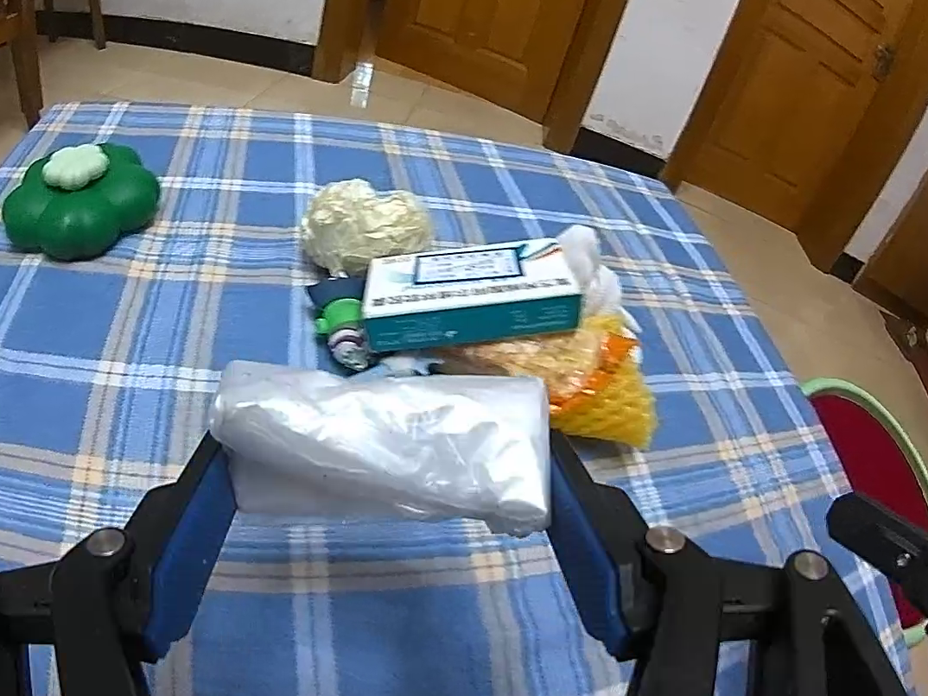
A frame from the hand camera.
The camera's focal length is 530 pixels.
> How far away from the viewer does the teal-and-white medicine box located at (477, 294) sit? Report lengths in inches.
The depth is 8.5 inches.
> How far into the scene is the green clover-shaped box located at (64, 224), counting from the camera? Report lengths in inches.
Estimated at 9.3 inches.
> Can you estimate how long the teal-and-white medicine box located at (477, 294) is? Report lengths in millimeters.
Probably 89 millimeters.
